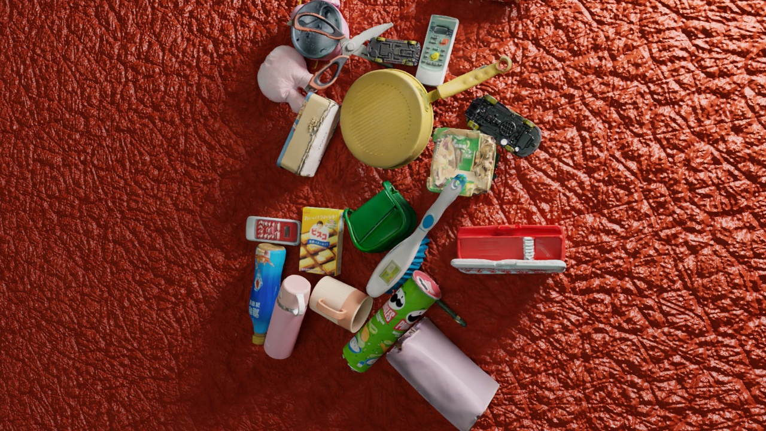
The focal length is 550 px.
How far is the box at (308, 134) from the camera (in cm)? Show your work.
Edges: (326, 97), (292, 172)
Actual size parallel to the image plane ≈ 17.0 cm
Apparent size = √((326 − 292)² + (172 − 97)²) = 82 px
Distance = focal length × actual size ÷ apparent size = 550 × 17.0 ÷ 82 = 114.0 cm
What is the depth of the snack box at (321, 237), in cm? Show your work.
Edges: (323, 208), (319, 274)
Actual size parallel to the image plane ≈ 14.1 cm
Apparent size = √((323 − 319)² + (274 − 208)²) = 66 px
Distance = focal length × actual size ÷ apparent size = 550 × 14.1 ÷ 66 = 117.5 cm
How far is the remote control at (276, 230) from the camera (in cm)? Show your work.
Edges: (246, 227), (300, 233)
Actual size parallel to the image plane ≈ 12.0 cm
Apparent size = √((300 − 246)² + (233 − 227)²) = 54 px
Distance = focal length × actual size ÷ apparent size = 550 × 12.0 ÷ 54 = 122.2 cm
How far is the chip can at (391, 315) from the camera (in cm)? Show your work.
Edges: (432, 278), (349, 366)
Actual size parallel to the image plane ≈ 23.9 cm
Apparent size = √((432 − 349)² + (366 − 278)²) = 121 px
Distance = focal length × actual size ÷ apparent size = 550 × 23.9 ÷ 121 = 108.6 cm
